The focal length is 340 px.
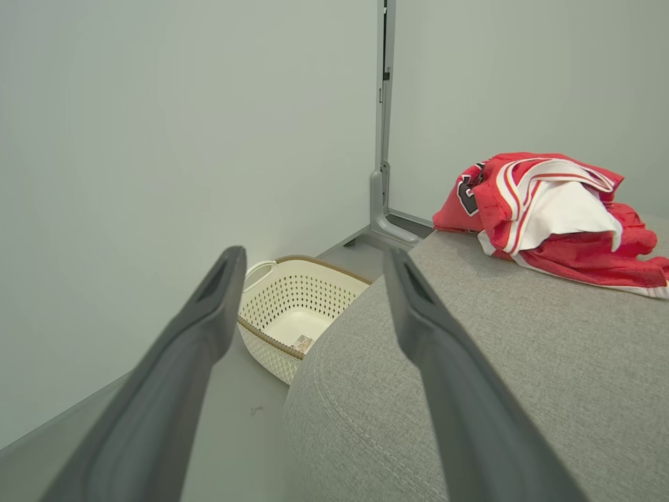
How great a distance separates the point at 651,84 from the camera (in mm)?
622

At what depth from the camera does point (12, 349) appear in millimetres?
449

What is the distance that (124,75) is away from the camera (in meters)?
0.439

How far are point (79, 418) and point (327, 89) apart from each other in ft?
2.605

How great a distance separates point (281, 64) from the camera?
61.9cm

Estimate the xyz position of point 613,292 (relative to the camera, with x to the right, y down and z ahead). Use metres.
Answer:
(0.259, 0.038, 0.334)

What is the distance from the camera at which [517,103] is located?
2.547 feet

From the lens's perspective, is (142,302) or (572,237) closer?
(572,237)

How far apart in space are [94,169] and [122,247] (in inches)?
5.17

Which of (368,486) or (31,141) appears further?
(31,141)

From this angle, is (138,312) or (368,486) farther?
(138,312)

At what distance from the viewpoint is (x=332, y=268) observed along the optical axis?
745 mm

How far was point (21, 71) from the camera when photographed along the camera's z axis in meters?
0.354

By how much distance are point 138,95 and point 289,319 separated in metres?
0.529

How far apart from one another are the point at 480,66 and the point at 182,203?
0.725 m

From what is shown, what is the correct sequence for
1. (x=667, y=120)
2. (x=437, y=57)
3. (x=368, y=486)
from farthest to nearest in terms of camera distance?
(x=437, y=57)
(x=667, y=120)
(x=368, y=486)

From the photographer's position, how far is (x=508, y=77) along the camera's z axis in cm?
76.4

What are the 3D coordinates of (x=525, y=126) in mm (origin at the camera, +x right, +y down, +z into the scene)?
(426, -280, 787)

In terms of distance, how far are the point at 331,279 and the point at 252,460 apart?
0.374 metres

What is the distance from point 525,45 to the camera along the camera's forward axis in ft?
2.356

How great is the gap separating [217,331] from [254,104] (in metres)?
0.614

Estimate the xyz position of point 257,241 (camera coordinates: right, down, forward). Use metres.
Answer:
(-0.168, -0.020, 0.727)

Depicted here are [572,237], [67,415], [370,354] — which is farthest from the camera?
[67,415]
